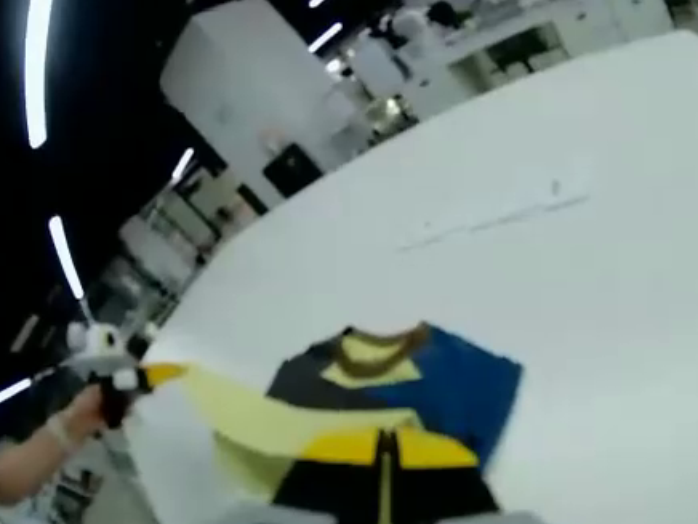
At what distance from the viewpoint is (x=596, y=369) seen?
0.189 meters

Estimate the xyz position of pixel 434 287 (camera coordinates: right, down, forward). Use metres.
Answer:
(0.102, 0.031, 0.390)

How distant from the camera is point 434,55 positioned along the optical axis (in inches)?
76.69

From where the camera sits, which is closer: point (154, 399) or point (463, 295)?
point (463, 295)

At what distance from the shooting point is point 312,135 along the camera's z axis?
2.765 meters

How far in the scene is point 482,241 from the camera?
1.275 ft

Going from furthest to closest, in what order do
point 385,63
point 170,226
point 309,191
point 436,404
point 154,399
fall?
point 170,226 > point 385,63 > point 309,191 > point 154,399 > point 436,404

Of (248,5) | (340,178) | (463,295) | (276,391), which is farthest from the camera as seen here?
(248,5)

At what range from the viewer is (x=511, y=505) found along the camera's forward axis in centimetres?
16.2

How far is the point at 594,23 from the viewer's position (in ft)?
3.879

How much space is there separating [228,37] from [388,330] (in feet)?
9.943

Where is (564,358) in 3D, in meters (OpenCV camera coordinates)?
(0.167, 0.076, 0.216)

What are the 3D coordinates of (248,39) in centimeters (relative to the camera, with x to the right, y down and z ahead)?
(-95.6, -201.3, 247.0)

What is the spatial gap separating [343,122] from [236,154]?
1.167m

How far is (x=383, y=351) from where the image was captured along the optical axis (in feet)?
1.181

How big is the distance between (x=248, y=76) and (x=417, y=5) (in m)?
3.964

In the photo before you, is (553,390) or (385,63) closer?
(553,390)

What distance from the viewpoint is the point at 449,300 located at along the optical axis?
0.359 metres

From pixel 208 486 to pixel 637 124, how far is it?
2.687ft

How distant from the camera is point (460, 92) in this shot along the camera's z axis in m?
1.981

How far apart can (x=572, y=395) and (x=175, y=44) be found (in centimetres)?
354.3

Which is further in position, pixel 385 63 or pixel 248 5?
pixel 248 5

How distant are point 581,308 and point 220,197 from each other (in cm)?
605.4
